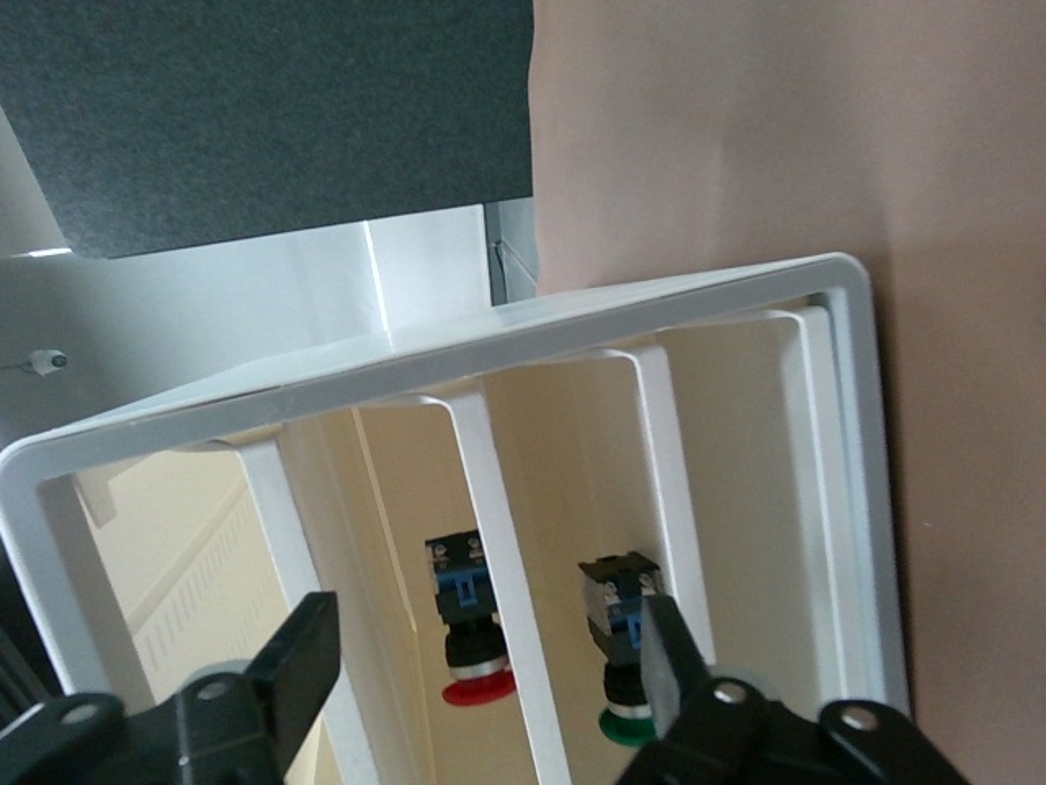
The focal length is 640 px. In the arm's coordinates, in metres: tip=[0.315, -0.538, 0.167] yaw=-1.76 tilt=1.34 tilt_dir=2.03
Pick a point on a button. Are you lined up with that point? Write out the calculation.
Button: pixel (471, 628)
Spot straight below the gripper: (1013, 482)
Gap right in the picture ~ -0.074 m
Gap up in the picture ~ -0.123 m
Picture right, in the arm's axes = (cos(yaw), sin(yaw)) = (cos(-1.76), sin(-1.76)) = (-0.188, -0.982)
Picture up, in the arm's axes = (-sin(yaw), cos(yaw)) = (0.982, -0.188)
Move = gap right * picture right + gap up * picture up = -0.074 * (-0.188, -0.982) + (-0.123) * (0.982, -0.188) = (-0.107, 0.096) m
New position = tip + move = (0.315, -0.538) + (-0.107, 0.096) = (0.208, -0.442) m
Distance to move = sqrt((-0.107)**2 + 0.096**2) = 0.144 m
Lined up (within 0.02 m)? 0.144 >= 0.02, so no
